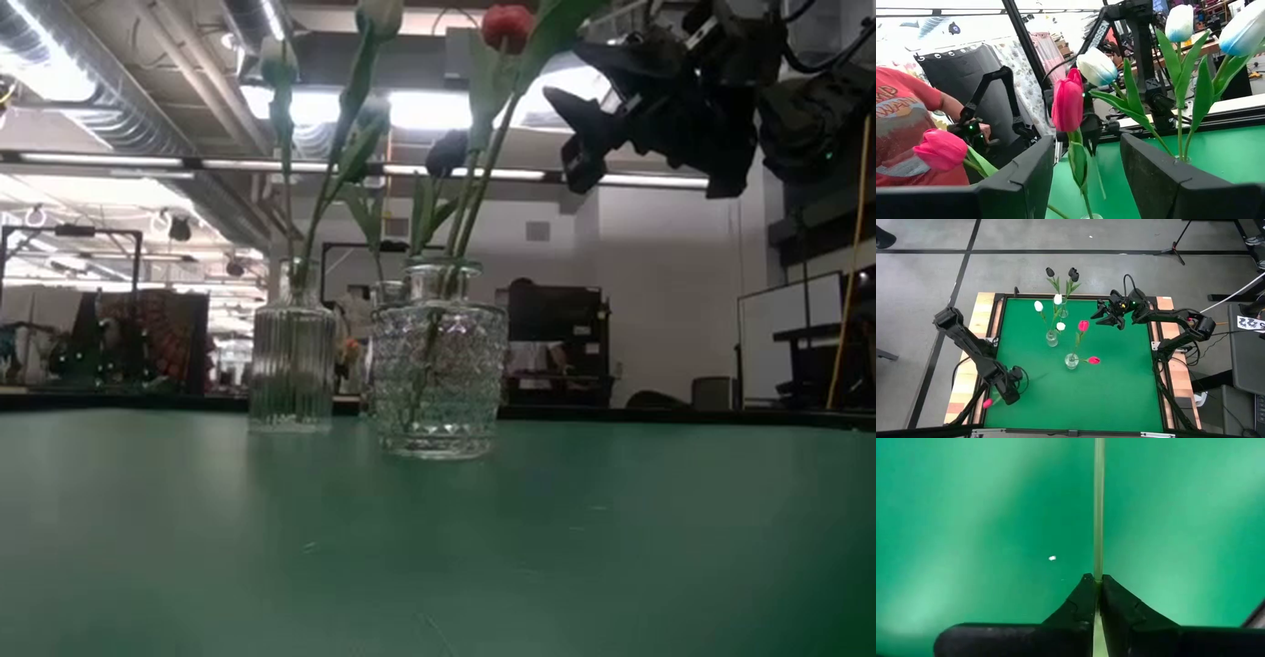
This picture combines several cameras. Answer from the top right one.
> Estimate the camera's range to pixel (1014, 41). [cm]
294.2 cm
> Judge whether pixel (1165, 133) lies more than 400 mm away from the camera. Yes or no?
Yes
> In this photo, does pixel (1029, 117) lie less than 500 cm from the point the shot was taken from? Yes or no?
Yes
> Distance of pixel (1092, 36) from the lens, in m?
0.546 m
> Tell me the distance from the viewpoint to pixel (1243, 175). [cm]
38.1 cm
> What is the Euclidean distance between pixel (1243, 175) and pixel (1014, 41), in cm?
303.4 cm
